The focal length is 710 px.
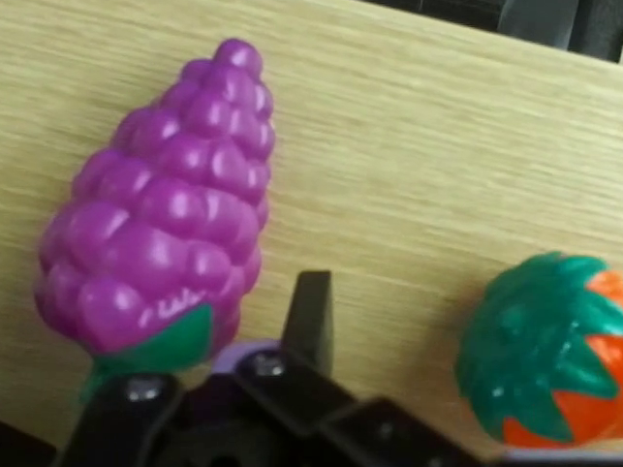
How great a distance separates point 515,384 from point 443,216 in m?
0.055

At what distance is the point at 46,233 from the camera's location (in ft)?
0.513

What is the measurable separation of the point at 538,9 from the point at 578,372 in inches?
21.77

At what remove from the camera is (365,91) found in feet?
0.613

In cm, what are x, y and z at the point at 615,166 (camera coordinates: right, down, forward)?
(8.1, -1.8, 18.1)

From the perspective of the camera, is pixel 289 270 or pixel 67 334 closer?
pixel 67 334

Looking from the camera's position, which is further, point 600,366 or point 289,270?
point 289,270

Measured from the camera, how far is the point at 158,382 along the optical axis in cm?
11.3

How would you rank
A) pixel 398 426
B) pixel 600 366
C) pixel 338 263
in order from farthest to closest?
pixel 338 263
pixel 600 366
pixel 398 426

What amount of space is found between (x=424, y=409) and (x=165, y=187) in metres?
0.088

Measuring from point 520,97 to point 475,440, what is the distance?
9.1 centimetres

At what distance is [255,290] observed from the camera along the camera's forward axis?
188 mm

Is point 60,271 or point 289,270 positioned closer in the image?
point 60,271

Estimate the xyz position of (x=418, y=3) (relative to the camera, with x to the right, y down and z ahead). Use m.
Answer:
(0.144, -0.311, 0.941)

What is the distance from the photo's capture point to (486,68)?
0.604 ft

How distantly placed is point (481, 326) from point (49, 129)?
0.399 ft

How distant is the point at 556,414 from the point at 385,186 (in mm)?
74

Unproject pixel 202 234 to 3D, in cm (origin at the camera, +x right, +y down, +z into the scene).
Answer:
(-2.2, 0.0, 15.1)

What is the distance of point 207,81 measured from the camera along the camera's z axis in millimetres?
161

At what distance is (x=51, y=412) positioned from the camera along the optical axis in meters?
0.192

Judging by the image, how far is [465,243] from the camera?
184 millimetres

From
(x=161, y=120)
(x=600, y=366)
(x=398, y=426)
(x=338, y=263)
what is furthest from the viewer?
(x=338, y=263)

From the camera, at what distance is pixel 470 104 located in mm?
184
